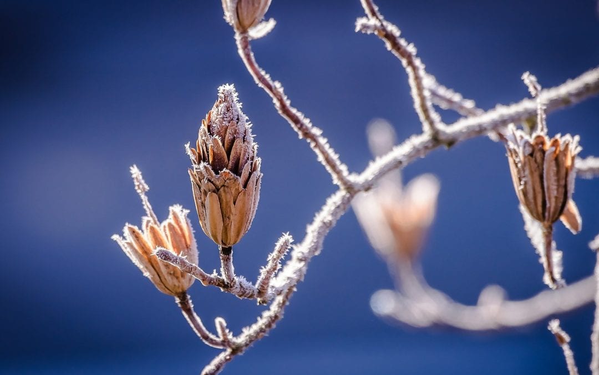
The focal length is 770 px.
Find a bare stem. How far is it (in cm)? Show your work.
Pixel: (293, 114)
Edges: (234, 35), (351, 189)
Size in the image = √((351 − 234)² + (189 − 35)²) = 193 px
Physical size ≈ 7.6 cm
Distance = focal length × physical size / size in the image = 770 × 7.6 / 193 = 30.3 cm
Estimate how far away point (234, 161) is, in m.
0.248
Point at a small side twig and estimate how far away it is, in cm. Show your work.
Pixel: (209, 278)
Edges: (156, 253), (255, 296)
Size in the image = √((255 − 156)² + (296 − 253)²) = 108 px
Physical size ≈ 3.7 cm
Distance = focal length × physical size / size in the image = 770 × 3.7 / 108 = 26.4 cm
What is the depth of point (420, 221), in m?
0.428
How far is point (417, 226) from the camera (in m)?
0.431
